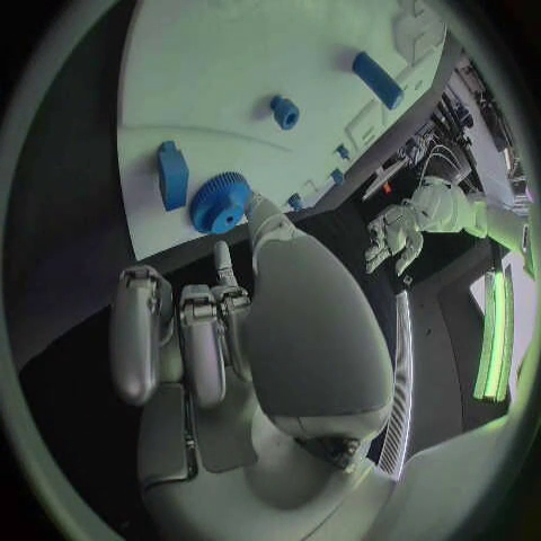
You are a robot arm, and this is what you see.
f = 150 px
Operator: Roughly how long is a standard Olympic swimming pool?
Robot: An Olympic swimming pool is 50 metres long.
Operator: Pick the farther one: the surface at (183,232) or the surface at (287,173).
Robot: The surface at (287,173).
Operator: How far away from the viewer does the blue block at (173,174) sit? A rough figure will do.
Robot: 2 in.
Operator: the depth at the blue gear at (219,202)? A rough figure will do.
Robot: 5 in.
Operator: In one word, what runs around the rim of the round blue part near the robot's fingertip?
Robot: Teeth
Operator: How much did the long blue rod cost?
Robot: I can't tell its price from a photo.
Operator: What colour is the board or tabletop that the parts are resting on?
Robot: White or pale grey
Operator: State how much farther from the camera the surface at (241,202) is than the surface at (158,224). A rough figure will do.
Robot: 1 in.
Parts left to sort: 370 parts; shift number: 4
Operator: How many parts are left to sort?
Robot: 370 parts
